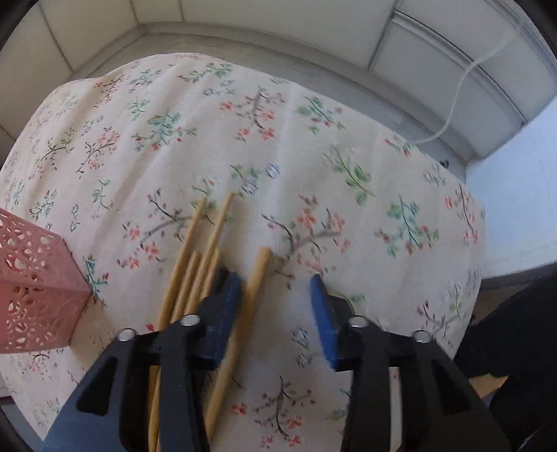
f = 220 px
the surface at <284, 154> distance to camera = 0.146 m
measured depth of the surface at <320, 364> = 0.110 m
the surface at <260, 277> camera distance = 0.120 m
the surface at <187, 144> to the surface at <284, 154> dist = 0.072 m
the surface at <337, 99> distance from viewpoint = 0.521 m
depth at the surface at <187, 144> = 0.144 m
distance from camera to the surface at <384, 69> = 0.425 m
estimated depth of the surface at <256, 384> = 0.104 m
